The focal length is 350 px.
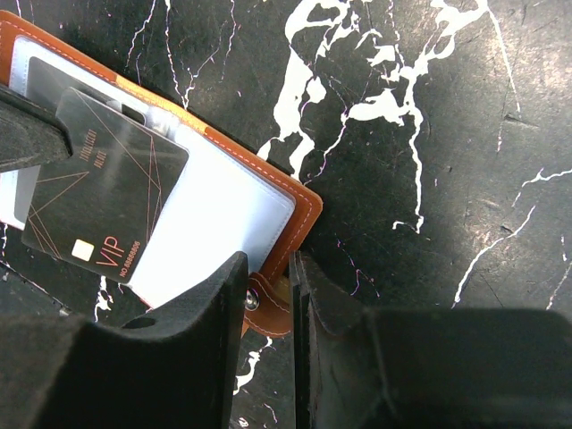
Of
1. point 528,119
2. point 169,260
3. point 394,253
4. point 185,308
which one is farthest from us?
point 169,260

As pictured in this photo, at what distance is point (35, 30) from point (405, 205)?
166mm

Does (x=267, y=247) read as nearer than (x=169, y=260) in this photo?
Yes

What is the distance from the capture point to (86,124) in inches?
5.69

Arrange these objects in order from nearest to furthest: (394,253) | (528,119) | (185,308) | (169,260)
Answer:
1. (185,308)
2. (528,119)
3. (394,253)
4. (169,260)

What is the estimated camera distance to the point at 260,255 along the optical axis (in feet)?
0.49

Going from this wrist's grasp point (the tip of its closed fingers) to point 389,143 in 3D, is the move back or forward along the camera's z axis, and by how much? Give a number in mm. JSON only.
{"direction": "back", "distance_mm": 25}

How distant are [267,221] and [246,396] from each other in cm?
11.2

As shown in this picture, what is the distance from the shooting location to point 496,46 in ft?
0.34

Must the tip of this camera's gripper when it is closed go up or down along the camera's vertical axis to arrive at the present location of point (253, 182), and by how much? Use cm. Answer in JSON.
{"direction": "up", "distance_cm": 3.1}

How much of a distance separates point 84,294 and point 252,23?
0.606 ft

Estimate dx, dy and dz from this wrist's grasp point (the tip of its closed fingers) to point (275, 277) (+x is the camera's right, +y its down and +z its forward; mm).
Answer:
(3, 9, 3)

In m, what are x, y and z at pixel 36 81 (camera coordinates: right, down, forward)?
(-0.105, -0.057, 0.145)

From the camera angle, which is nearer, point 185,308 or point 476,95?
point 185,308

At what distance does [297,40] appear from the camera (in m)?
0.12

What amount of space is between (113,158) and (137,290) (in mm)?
72

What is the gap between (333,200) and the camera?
0.455 feet

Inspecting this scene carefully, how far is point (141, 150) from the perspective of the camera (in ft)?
0.49

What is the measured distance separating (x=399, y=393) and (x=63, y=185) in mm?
169

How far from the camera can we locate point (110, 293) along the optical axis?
205 mm

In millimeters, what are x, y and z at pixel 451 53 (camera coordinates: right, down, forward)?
(52, -52, 109)

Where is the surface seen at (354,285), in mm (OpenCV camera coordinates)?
(29, 28, 148)

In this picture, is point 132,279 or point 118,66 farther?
point 132,279

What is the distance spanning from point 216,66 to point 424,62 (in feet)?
0.25

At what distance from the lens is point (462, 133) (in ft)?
0.38

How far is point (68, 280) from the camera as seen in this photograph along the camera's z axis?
0.708ft

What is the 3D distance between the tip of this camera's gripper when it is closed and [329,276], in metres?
0.03
